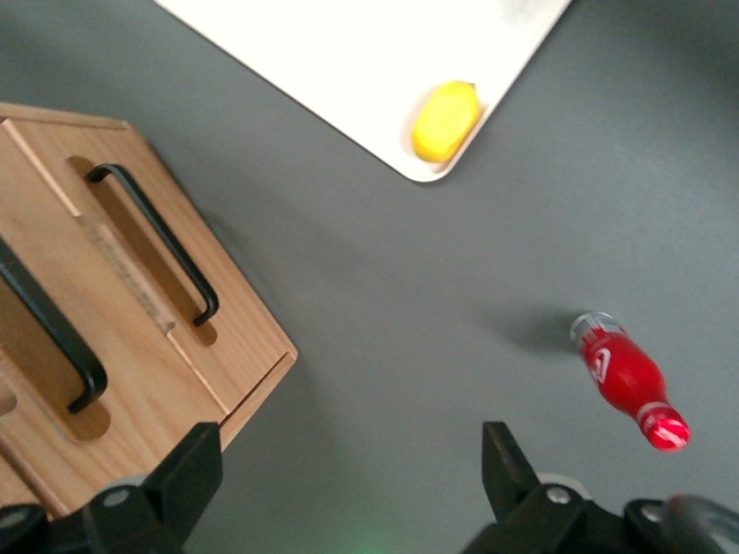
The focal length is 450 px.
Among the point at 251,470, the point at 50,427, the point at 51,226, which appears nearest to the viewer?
the point at 50,427

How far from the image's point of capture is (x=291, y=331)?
0.557 meters

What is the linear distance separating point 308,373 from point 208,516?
306mm

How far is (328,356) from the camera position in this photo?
1.829ft

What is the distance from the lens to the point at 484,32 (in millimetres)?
431

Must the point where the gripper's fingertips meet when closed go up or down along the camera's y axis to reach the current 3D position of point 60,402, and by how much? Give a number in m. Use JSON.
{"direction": "down", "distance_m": 0.024}

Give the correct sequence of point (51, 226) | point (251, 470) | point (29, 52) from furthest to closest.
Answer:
point (251, 470)
point (29, 52)
point (51, 226)

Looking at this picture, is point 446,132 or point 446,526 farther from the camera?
point 446,526

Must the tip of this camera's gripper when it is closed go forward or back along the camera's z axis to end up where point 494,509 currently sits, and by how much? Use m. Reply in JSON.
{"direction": "back", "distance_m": 0.033}

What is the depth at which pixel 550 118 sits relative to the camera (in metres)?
0.443

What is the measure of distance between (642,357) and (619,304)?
0.103m

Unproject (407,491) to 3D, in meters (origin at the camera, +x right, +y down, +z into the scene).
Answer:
(0.043, 0.286, 0.592)

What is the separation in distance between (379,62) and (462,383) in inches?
14.64

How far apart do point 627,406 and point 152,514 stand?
371 millimetres

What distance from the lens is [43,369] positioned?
0.903ft

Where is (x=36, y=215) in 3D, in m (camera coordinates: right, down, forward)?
(-0.260, -0.048, 0.338)

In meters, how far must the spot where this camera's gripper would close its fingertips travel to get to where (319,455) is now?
0.488

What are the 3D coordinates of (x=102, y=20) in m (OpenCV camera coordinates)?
(-0.304, -0.287, 0.490)

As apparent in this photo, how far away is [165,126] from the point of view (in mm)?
512

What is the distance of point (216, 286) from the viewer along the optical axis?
48.0 centimetres

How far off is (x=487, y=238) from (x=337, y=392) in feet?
0.883

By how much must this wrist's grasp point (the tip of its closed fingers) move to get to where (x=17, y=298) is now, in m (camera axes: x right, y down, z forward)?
(-0.222, -0.040, 0.131)

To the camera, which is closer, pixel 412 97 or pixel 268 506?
pixel 412 97

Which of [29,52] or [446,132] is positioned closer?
[446,132]

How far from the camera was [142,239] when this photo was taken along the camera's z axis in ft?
1.370

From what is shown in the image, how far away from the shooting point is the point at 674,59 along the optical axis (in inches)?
16.22

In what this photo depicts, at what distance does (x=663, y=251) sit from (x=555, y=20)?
255 millimetres
